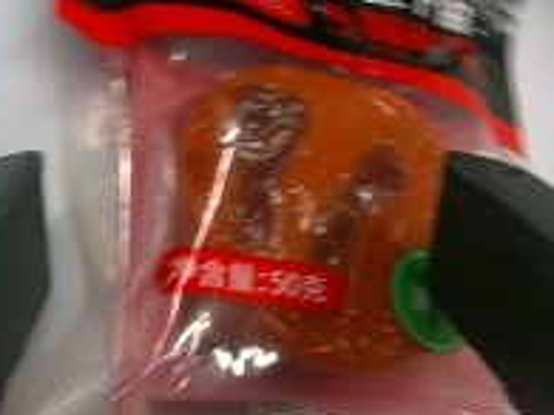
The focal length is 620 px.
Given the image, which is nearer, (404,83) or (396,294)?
(396,294)

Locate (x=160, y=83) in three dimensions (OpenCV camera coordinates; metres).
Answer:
(-0.021, -0.022, 0.111)

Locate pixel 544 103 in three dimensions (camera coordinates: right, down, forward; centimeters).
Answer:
(7.4, -2.9, 18.3)

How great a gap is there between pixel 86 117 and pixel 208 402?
0.06m

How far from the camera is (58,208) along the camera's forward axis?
0.11 m

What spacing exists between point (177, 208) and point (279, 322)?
0.02m

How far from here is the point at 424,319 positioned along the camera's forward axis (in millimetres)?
102

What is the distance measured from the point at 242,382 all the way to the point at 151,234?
1.01 inches

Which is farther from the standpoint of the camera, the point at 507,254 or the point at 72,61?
the point at 72,61

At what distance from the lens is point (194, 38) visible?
0.387 ft

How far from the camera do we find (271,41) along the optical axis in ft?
0.41

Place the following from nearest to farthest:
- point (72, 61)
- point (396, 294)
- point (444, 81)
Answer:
point (396, 294) < point (72, 61) < point (444, 81)

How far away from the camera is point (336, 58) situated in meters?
0.13

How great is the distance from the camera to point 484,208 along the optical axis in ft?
0.28

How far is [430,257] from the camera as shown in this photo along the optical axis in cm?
10.5

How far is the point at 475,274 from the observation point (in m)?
0.09

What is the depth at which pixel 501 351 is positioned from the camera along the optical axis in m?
0.08

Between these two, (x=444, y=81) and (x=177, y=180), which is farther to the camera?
(x=444, y=81)

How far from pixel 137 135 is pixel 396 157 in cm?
4.7

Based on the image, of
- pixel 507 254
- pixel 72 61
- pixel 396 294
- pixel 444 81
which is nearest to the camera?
pixel 507 254

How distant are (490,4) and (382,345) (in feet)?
0.35

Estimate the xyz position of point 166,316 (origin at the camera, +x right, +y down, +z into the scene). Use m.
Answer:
(-0.016, 0.016, 0.088)
